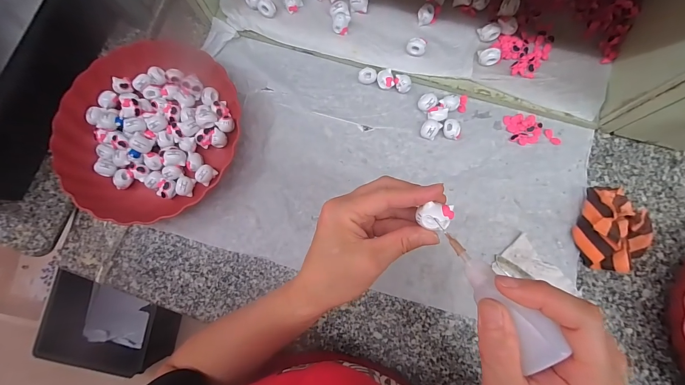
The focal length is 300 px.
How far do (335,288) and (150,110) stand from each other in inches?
15.43

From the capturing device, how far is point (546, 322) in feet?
0.538

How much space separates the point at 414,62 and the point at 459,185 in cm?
17.8

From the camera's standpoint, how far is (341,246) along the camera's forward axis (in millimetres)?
216

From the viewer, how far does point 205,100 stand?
428mm

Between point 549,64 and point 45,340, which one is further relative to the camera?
point 45,340

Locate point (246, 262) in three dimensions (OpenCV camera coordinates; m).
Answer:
(-0.127, 0.093, 0.403)

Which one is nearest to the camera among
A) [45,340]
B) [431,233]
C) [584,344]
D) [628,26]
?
[584,344]

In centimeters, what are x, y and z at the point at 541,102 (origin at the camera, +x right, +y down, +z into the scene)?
(26.0, -11.8, 39.7)

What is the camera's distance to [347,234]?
217 mm

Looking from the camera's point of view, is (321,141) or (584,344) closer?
(584,344)

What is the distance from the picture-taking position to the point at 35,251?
0.415 meters

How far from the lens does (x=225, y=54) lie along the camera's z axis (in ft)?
1.485

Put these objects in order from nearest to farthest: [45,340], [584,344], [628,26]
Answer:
[584,344], [628,26], [45,340]

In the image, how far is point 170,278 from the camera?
40.4 centimetres

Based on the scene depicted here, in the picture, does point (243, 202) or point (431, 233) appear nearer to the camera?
point (431, 233)

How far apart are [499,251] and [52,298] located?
141.8 cm

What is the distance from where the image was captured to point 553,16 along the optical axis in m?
0.409

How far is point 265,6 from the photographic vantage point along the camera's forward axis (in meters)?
0.422

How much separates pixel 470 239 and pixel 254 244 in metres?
0.281

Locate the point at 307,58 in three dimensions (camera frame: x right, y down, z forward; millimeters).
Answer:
(-53, -199, 451)

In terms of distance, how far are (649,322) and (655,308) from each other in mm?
18

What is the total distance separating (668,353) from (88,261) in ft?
2.409
